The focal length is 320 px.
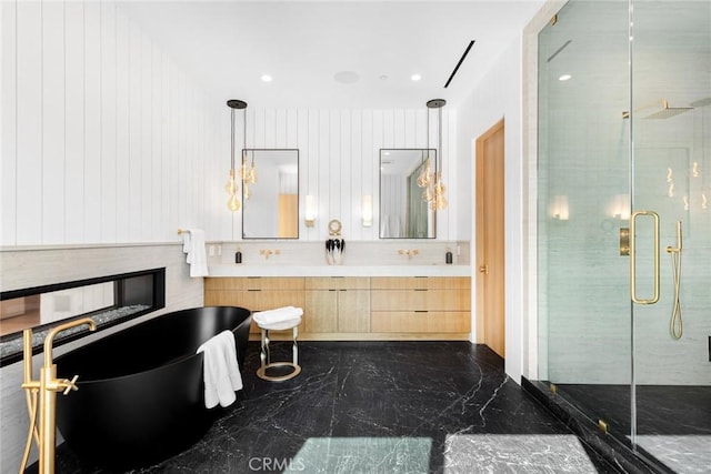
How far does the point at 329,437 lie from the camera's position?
1.96m

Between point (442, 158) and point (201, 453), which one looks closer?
point (201, 453)

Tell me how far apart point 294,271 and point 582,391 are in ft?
9.05

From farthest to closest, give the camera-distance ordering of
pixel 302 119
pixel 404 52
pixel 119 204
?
pixel 302 119 > pixel 404 52 > pixel 119 204

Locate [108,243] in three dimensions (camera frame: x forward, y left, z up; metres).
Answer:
(2.24, 1.75, -0.05)

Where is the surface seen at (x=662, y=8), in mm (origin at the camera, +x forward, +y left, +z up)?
(1752, -1700, 1267)

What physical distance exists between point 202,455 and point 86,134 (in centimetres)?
212

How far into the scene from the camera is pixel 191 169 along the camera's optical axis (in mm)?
3352

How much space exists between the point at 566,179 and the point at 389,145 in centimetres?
229

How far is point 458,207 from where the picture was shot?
4086 millimetres

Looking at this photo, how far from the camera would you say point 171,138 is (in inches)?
118

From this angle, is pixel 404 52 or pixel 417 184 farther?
pixel 417 184

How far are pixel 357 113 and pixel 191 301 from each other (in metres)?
3.00

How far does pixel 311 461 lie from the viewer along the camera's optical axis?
1.76 meters

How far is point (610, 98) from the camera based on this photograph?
2.00m

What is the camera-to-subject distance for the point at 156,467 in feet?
5.58

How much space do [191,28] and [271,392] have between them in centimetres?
297

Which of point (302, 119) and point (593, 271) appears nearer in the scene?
point (593, 271)

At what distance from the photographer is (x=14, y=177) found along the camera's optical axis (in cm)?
162

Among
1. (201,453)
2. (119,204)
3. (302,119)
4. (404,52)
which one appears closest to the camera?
(201,453)

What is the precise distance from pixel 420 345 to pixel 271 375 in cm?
168

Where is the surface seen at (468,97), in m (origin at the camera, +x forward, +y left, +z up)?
(3.70, -1.32, 1.64)

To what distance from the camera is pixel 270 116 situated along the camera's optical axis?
4.14 metres
